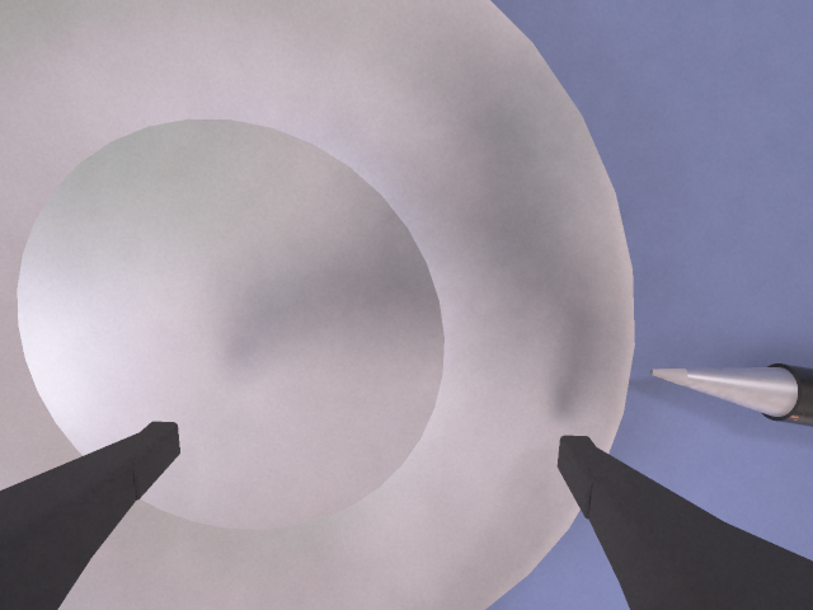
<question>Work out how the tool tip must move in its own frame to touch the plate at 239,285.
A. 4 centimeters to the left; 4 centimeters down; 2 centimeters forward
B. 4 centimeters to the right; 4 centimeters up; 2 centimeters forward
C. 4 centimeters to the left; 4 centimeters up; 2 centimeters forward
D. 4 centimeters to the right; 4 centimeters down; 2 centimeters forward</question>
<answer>C</answer>
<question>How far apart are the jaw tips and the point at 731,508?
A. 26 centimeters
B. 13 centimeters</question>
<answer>B</answer>
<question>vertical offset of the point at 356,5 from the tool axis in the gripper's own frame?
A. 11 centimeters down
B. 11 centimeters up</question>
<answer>B</answer>
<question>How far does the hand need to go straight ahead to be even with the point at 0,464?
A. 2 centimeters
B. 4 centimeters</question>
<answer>A</answer>
